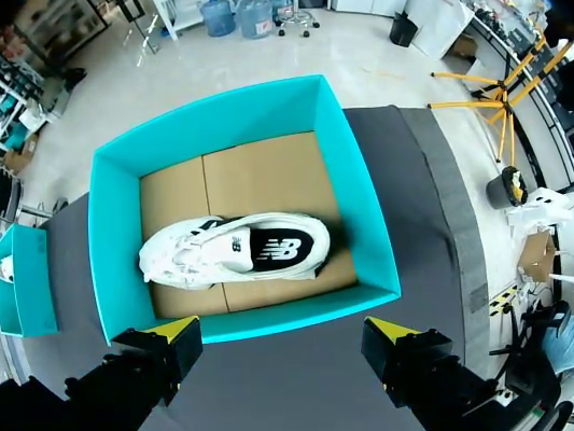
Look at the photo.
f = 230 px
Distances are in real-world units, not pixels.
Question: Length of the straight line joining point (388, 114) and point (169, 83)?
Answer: I'd say 1795 millimeters.

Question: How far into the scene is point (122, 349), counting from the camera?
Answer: Its depth is about 55 millimeters.

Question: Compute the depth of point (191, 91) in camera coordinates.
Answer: It's 1413 millimeters away.

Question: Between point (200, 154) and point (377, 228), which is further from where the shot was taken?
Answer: point (200, 154)

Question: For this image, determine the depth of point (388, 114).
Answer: Somewhere near 416 millimeters.

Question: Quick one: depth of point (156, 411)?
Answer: 280 millimeters from the camera.

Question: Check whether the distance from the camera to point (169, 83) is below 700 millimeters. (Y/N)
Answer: N.

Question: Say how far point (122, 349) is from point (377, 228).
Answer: Approximately 236 millimeters.

